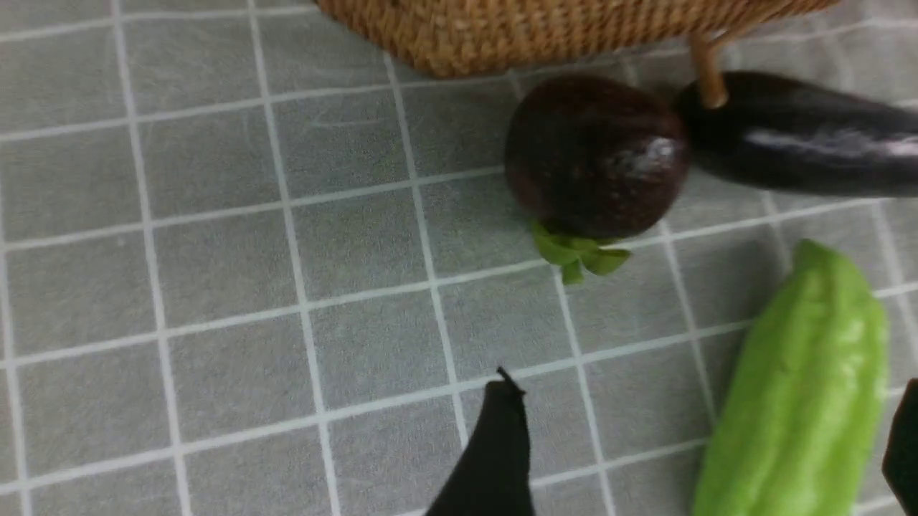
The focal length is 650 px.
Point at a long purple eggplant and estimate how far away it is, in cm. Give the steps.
Location: (798, 137)
Opposite edges: (790, 190), (804, 82)
Apparent size = sqrt((804 - 790)^2 + (190 - 82)^2) = 109 px
True size: about 3.9 cm
Depth = focal length * true size / apparent size = 650 * 3.9 / 109 = 23.3 cm
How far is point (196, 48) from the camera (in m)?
0.24
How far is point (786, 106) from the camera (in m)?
0.23
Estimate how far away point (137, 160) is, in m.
0.23
